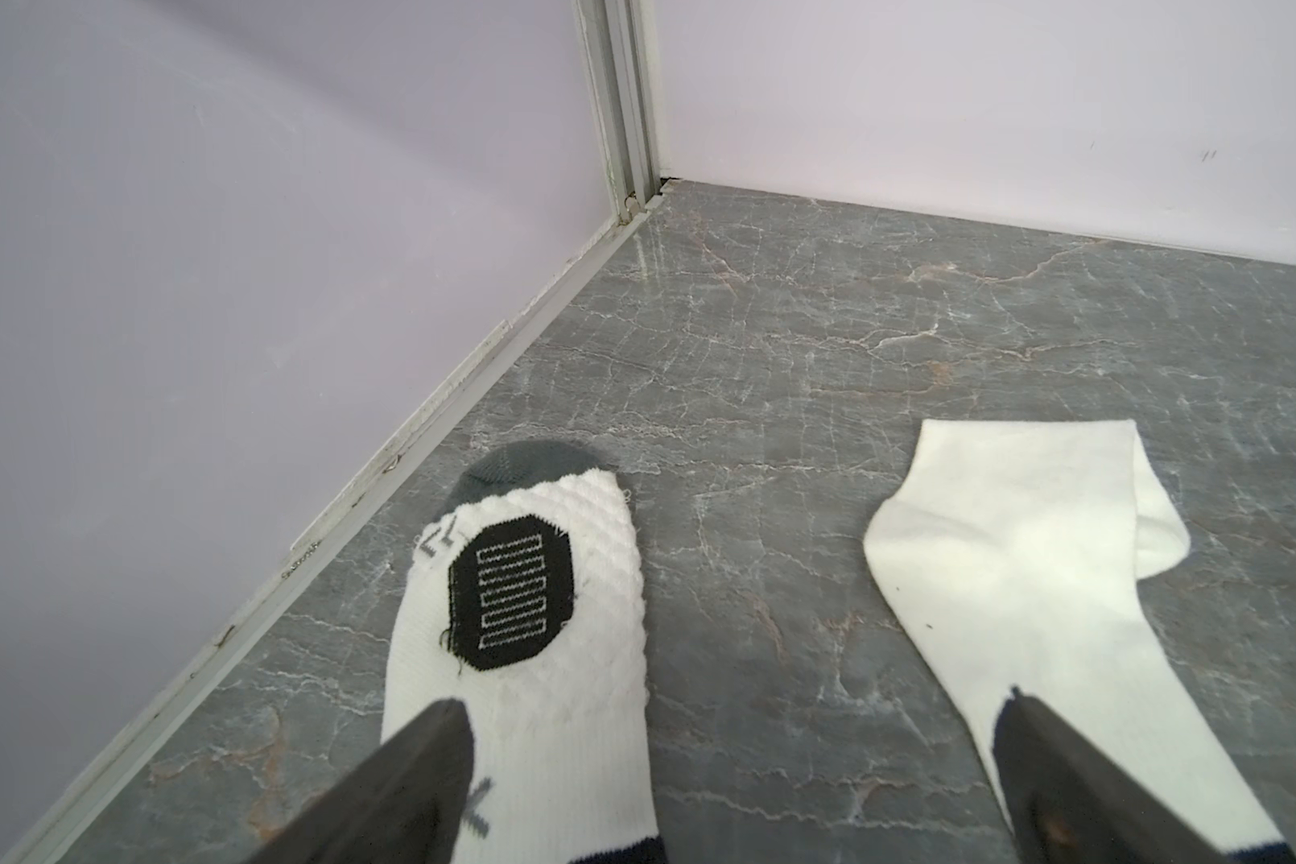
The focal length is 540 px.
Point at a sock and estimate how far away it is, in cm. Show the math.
Position in the image: (518, 630)
Edge pixels: (386, 696), (644, 672)
Apparent span = sqrt((644 - 386)**2 + (696 - 672)**2) = 259 px
Real span ~ 8.6 cm
Distance = focal length * real span / apparent span = 540 * 8.6 / 259 = 17.9 cm
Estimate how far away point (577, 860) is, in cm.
14.7
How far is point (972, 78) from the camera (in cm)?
36.1
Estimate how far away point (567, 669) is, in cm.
18.0
